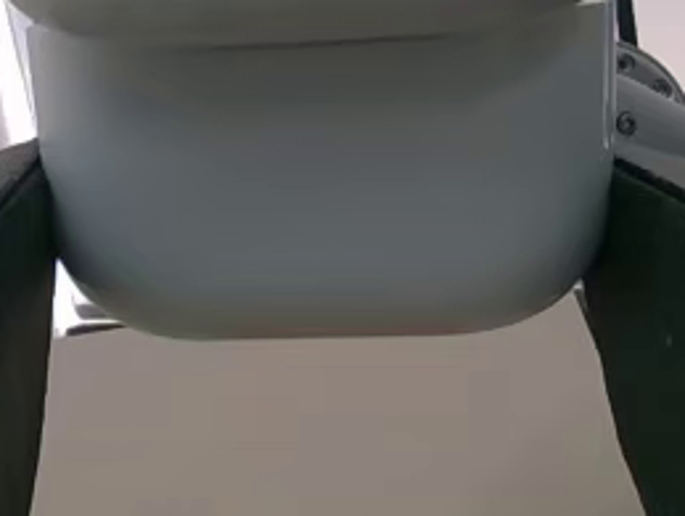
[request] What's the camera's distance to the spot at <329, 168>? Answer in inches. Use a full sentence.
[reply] The camera sees the spot at <329, 168> at a depth of 3.4 in.
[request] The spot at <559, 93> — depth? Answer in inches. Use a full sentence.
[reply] In this image, the depth of the spot at <559, 93> is roughly 3.3 in.
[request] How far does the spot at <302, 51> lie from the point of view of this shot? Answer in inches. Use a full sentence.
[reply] The spot at <302, 51> is at a depth of 3.2 in.
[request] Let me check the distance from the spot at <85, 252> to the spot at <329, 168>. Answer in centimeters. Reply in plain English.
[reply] Straight-line distance, the spot at <85, 252> to the spot at <329, 168>: 2.2 cm.
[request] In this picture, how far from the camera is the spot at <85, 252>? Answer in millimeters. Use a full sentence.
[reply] From the lens, the spot at <85, 252> is about 90 mm away.
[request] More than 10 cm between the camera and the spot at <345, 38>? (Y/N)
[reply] N.
